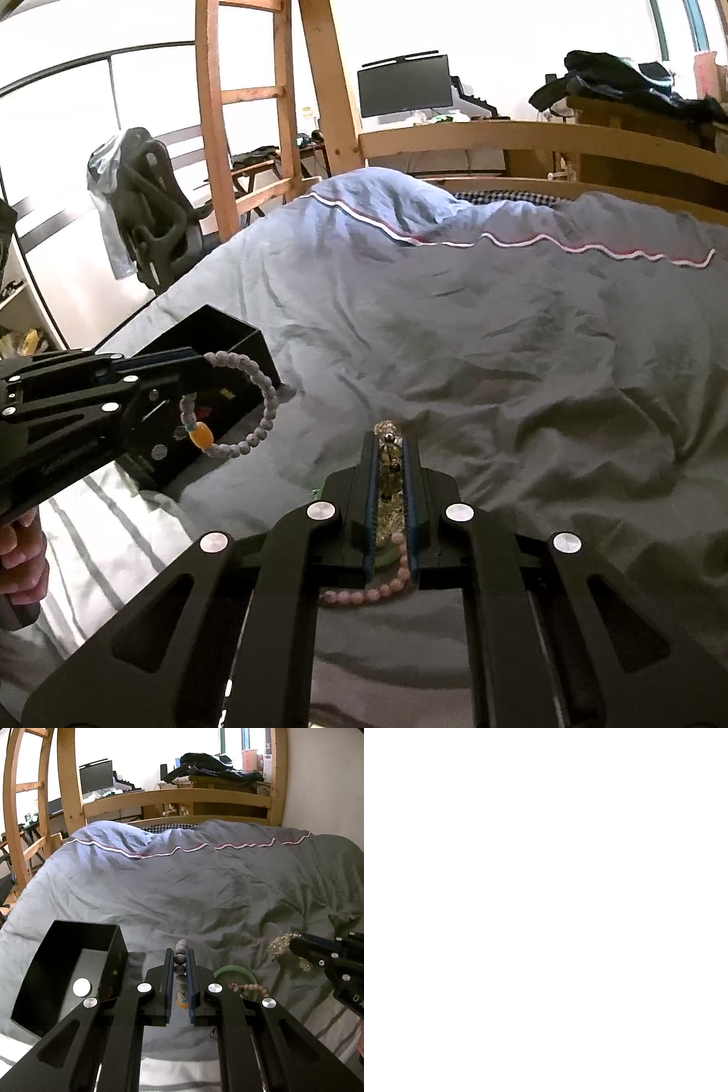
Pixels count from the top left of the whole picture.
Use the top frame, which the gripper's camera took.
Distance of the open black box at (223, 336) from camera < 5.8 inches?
No.

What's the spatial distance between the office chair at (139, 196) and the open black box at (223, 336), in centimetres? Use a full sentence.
A straight line from the office chair at (139, 196) to the open black box at (223, 336) would be 125.7 centimetres long.

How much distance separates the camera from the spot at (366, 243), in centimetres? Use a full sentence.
The spot at (366, 243) has a depth from the camera of 48.8 centimetres.

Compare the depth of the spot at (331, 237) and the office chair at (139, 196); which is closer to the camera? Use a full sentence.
Measured from the camera, the closer of the spot at (331, 237) and the office chair at (139, 196) is the spot at (331, 237).

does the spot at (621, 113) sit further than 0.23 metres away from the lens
Yes.

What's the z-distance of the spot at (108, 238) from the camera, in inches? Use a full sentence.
The spot at (108, 238) has a depth from the camera of 41.7 inches.

